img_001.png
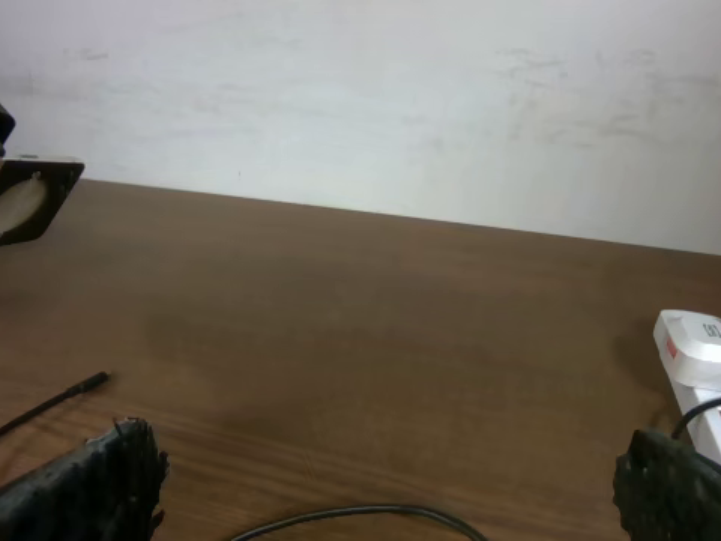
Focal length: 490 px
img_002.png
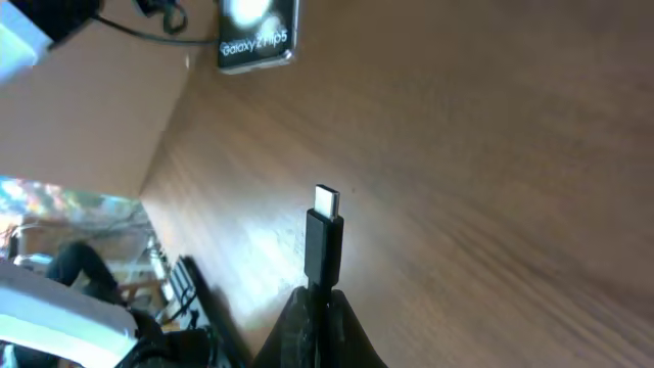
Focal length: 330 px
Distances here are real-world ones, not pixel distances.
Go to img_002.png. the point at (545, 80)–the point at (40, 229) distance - 2697 mm
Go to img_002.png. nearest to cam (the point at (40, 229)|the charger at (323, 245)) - The charger at (323, 245)
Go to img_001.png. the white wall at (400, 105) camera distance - 573 mm
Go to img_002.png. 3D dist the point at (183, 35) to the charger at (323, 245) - 846 mm
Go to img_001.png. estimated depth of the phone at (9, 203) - 314 mm
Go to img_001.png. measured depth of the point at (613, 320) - 432 mm
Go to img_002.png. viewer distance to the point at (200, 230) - 651 mm
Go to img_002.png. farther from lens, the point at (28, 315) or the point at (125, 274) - The point at (125, 274)
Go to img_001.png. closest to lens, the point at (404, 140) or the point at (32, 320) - The point at (32, 320)
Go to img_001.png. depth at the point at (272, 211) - 655 mm
